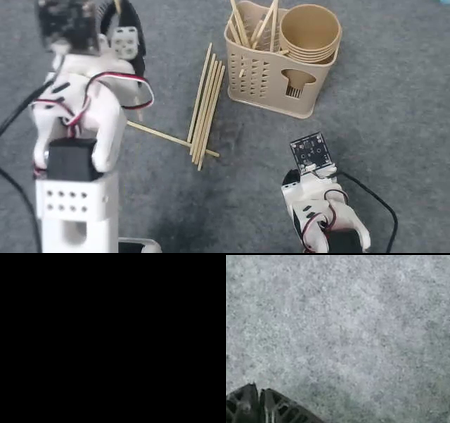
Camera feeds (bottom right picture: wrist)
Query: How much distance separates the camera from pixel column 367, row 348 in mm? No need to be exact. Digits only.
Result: 174
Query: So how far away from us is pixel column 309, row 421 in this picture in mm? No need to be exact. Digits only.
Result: 111
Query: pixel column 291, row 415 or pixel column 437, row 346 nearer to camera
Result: pixel column 291, row 415
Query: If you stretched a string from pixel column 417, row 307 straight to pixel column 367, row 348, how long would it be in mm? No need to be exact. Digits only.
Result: 32
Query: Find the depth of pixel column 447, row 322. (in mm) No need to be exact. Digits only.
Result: 187
